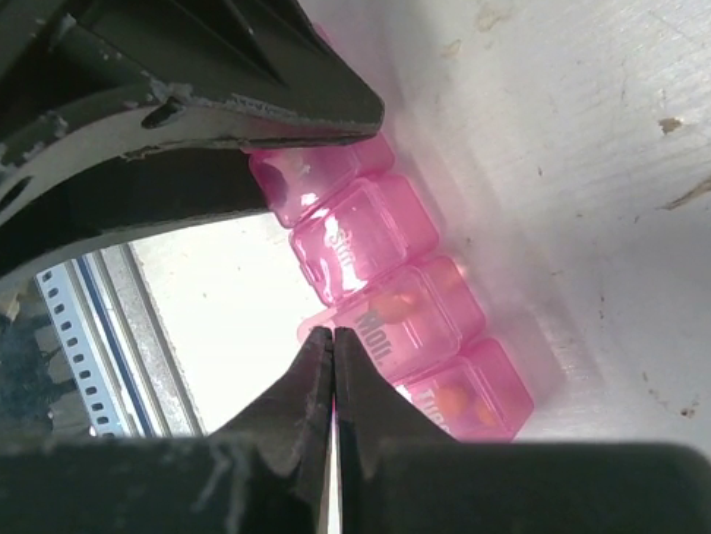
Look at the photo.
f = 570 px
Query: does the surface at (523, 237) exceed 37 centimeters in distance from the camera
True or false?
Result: false
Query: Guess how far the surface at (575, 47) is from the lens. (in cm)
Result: 14.1 centimeters
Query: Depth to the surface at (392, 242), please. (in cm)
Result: 16.1 centimeters
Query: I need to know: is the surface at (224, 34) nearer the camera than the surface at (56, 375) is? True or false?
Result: true
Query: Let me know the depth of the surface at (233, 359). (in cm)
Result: 25.3 centimeters
